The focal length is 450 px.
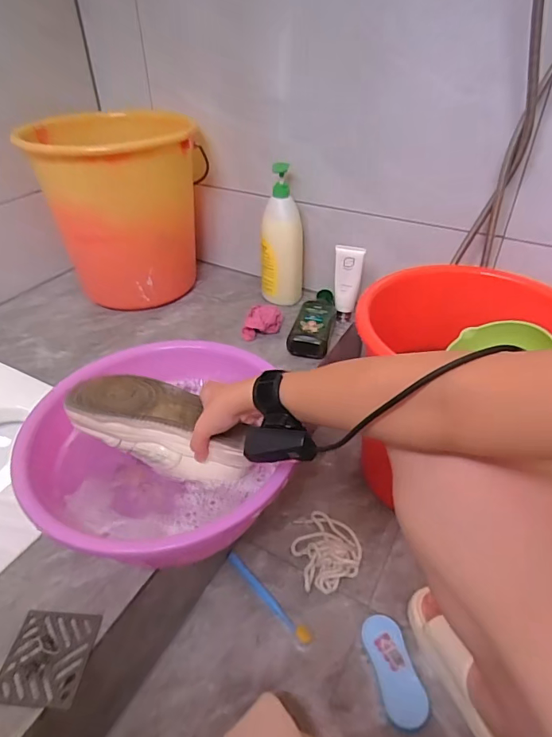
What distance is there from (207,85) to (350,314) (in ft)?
1.909

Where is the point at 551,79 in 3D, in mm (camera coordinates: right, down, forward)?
(366, -383, 596)

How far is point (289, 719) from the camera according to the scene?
0.536 meters

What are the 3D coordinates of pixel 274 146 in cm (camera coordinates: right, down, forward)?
(-0.4, -46.0, 93.3)

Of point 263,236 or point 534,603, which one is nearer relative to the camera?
point 534,603

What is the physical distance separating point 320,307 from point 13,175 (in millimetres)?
805

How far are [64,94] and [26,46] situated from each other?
0.347 ft

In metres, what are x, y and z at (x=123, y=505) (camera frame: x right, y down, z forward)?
(-0.182, 0.164, 0.538)

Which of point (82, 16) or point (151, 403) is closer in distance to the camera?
point (151, 403)

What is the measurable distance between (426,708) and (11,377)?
843 mm

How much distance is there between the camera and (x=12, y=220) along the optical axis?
45.36 inches

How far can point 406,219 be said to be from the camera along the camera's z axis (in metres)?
0.872

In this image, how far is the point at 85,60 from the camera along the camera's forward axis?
3.260 ft

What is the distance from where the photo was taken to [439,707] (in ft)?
1.947

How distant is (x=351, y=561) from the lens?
70.8 cm

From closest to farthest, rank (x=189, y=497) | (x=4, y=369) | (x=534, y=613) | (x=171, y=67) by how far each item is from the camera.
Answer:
(x=534, y=613) → (x=189, y=497) → (x=4, y=369) → (x=171, y=67)

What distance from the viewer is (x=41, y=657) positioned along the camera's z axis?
18.67 inches

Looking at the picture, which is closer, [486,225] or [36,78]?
[486,225]

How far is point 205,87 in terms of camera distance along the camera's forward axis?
968 mm

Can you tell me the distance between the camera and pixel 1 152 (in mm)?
1023

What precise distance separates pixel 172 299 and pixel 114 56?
1.746ft

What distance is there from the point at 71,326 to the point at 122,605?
0.627 meters

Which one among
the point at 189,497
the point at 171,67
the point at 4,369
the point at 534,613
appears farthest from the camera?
the point at 171,67
